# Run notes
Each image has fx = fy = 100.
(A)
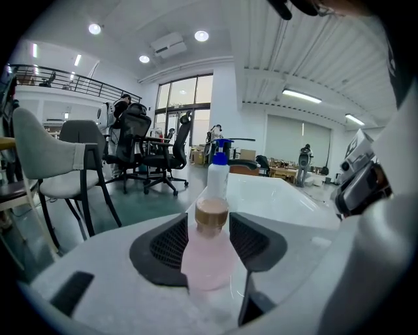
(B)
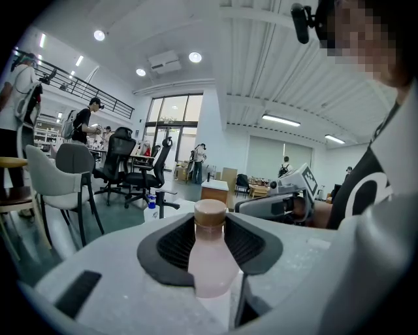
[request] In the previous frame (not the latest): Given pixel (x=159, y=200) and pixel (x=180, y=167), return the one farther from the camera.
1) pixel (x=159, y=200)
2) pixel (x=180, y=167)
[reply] 2) pixel (x=180, y=167)
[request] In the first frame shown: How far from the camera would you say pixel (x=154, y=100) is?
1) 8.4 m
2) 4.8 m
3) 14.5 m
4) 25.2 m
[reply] 2) 4.8 m
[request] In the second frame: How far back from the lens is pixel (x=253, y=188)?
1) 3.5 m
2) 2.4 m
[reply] 1) 3.5 m
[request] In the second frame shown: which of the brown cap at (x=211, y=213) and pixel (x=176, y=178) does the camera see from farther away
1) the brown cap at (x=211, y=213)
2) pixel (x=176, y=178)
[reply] 2) pixel (x=176, y=178)
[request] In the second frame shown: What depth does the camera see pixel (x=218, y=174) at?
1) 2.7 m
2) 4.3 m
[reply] 2) 4.3 m
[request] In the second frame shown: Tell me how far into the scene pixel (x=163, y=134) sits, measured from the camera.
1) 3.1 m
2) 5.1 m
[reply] 2) 5.1 m
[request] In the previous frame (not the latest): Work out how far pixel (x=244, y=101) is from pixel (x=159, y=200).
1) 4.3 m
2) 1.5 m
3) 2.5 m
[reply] 1) 4.3 m
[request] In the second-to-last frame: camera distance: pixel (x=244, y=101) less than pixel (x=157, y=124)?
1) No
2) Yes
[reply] 2) Yes
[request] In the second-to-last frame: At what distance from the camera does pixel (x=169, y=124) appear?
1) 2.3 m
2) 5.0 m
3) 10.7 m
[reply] 2) 5.0 m
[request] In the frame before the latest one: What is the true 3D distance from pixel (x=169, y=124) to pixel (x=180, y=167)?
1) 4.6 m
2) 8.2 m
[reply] 1) 4.6 m
